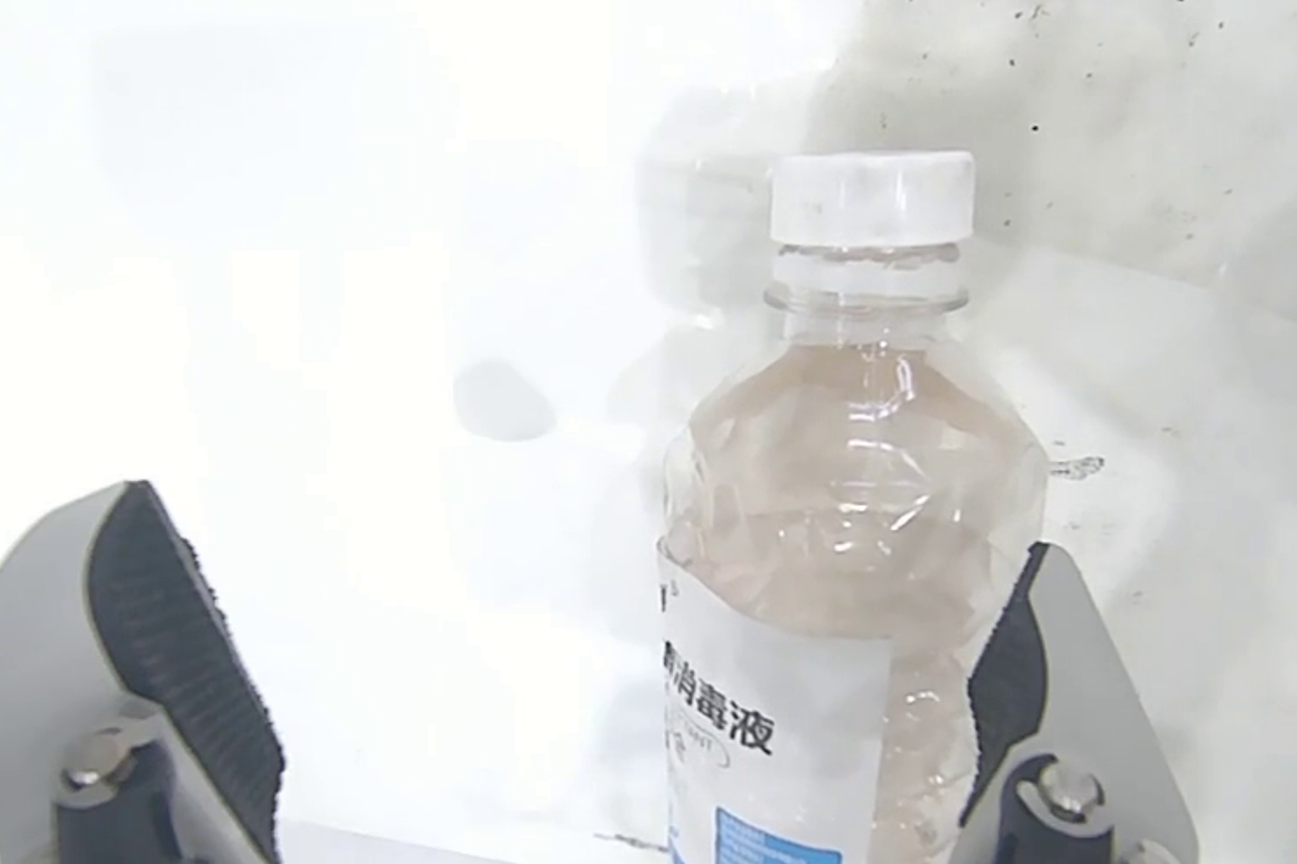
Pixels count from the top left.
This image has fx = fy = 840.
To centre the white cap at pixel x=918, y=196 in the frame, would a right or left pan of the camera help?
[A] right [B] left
[A] right
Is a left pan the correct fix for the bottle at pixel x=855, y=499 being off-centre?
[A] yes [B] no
[B] no
